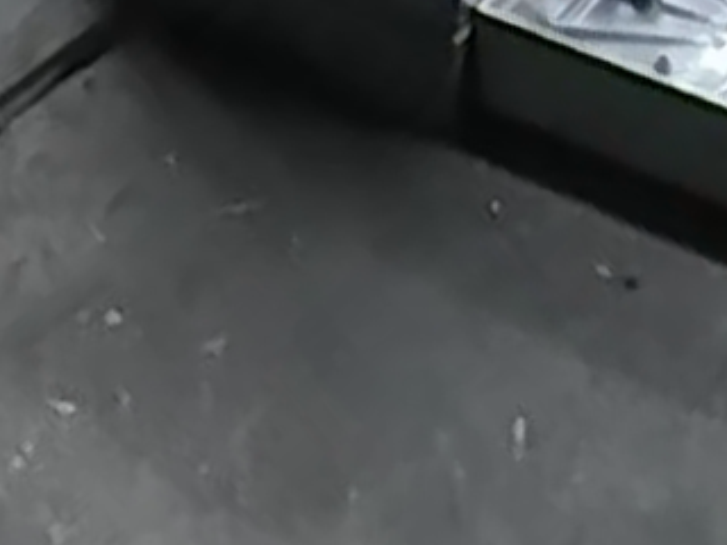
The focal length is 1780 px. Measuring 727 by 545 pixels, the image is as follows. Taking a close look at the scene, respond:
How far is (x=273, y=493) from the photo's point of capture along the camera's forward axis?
405mm

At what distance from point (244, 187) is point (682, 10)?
0.138 m

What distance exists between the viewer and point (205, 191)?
471 mm

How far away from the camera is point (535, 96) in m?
0.464

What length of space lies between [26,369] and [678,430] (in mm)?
156

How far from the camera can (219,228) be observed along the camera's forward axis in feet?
1.518

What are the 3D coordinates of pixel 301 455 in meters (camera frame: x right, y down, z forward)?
(-0.014, 0.042, 0.412)

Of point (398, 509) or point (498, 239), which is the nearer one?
point (398, 509)

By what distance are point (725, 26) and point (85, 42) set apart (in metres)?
0.181

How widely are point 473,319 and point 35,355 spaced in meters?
0.107

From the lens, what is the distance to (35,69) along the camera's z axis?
0.500 m

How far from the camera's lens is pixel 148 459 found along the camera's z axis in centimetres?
41.7

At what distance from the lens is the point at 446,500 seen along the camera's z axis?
1.323 feet

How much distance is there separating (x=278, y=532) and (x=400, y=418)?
4.2 centimetres

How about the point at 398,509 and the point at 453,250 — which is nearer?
the point at 398,509

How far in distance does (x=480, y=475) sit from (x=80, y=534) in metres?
0.090

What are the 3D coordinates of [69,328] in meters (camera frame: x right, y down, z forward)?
(-0.072, 0.014, 0.442)

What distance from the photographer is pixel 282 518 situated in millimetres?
401

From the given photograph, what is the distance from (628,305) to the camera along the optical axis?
44.1cm

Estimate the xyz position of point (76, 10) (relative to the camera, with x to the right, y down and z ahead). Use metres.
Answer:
(-0.083, -0.076, 0.516)
